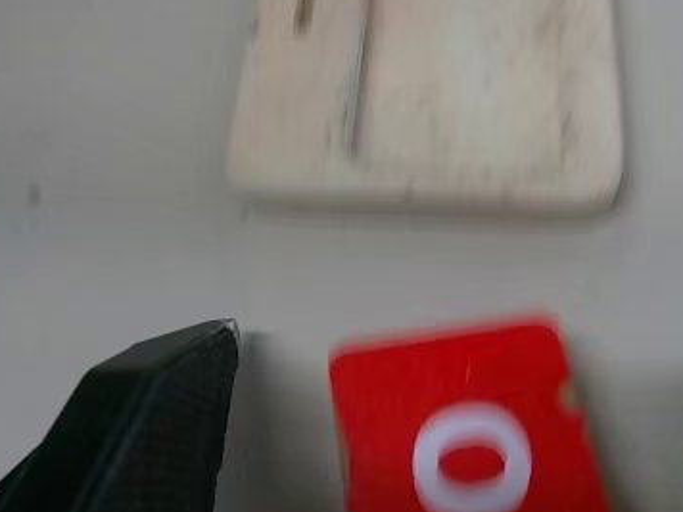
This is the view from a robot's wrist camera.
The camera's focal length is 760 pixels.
Estimate the camera's range to the surface at [217, 215]. Round it.
Answer: roughly 12 cm
whats closer to the camera the surface at [561, 198] or the surface at [538, 474]
Answer: the surface at [538, 474]
what depth is the surface at [91, 413] at
Round it.
Answer: roughly 7 cm
Tell me how far into the scene the surface at [634, 380] sits, measured from the camera. Round it.
Answer: roughly 10 cm
how far the surface at [538, 474] from the surface at [217, 215]
Round it.
Answer: roughly 6 cm
Could you estimate how far the surface at [211, 114] is from the camera? Round it.
Answer: roughly 13 cm
Distance, the surface at [561, 198] to the surface at [91, 413]? Round it.
Answer: roughly 7 cm
